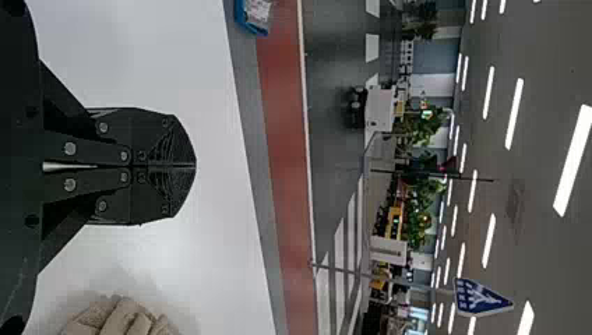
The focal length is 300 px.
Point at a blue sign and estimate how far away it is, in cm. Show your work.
Location: (479, 303)
Endpoints: (455, 297), (501, 297)
Apparent size = 501 − 455 = 46 px
True size ≈ 40.6 cm
Distance = focal length × true size ÷ apparent size = 300 × 40.6 ÷ 46 = 264.8 cm
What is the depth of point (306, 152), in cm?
324.2
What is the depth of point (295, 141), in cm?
293.6
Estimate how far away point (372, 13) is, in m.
6.398
